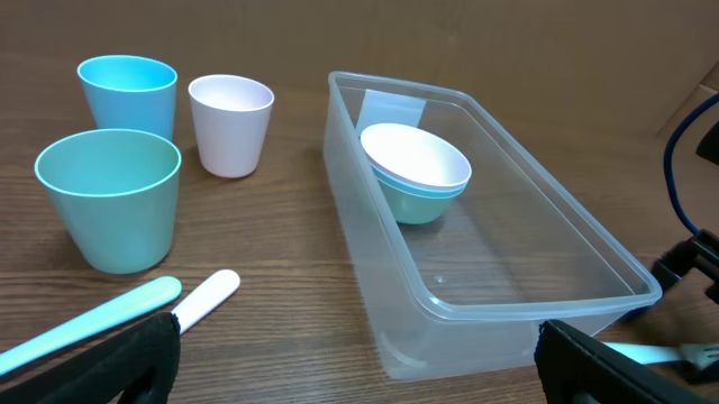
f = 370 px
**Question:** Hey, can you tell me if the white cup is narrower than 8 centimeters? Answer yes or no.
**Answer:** Yes.

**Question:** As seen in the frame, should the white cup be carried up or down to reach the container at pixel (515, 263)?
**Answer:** down

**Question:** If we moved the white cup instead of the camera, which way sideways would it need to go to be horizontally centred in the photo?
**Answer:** right

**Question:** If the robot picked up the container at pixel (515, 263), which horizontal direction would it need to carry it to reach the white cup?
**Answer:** left

